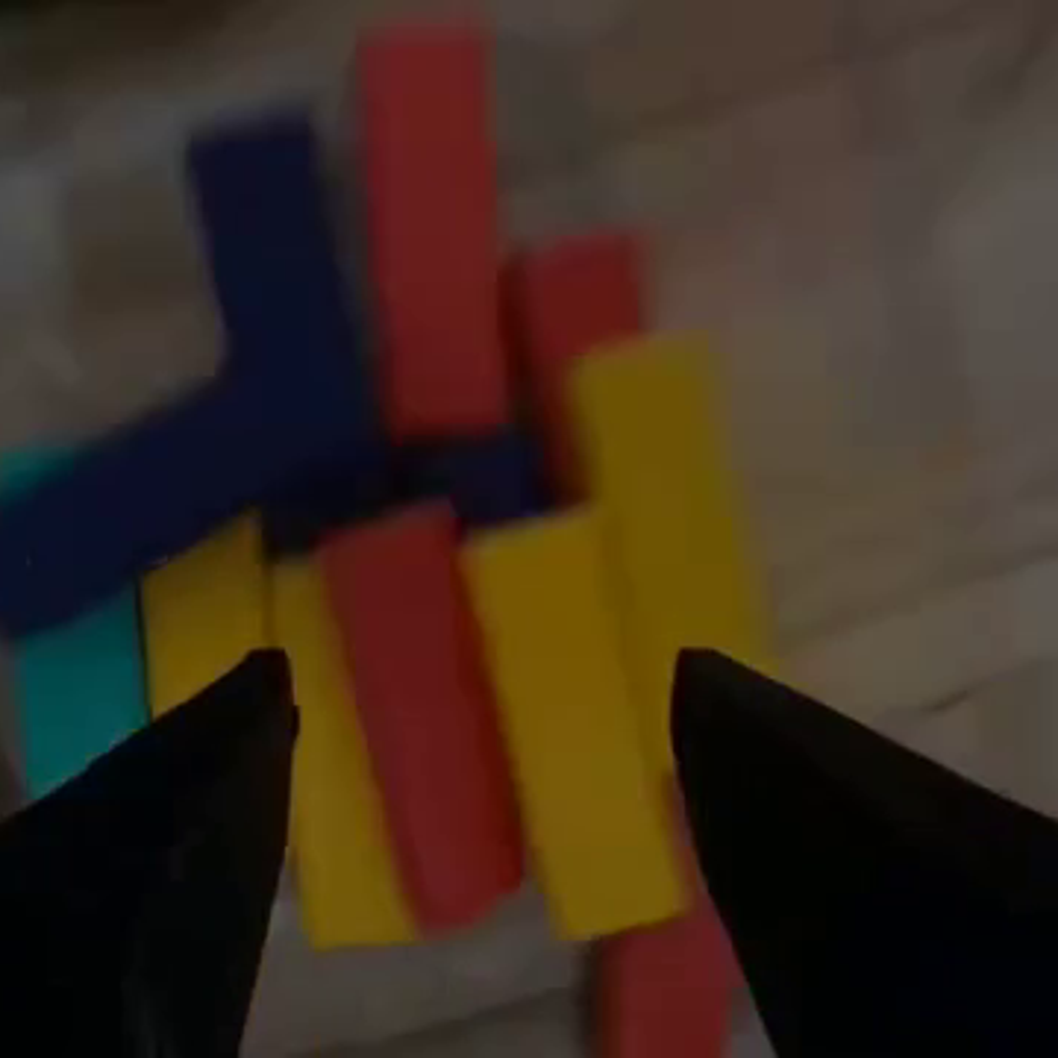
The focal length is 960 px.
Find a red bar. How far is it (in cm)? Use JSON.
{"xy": [424, 89], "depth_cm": 17.7}
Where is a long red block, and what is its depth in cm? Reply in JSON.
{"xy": [392, 568], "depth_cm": 16.8}
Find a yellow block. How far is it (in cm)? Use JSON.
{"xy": [589, 783], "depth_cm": 17.0}
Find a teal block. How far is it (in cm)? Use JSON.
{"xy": [80, 659], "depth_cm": 17.9}
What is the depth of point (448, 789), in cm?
17.1
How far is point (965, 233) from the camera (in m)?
0.199
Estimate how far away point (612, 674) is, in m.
0.169
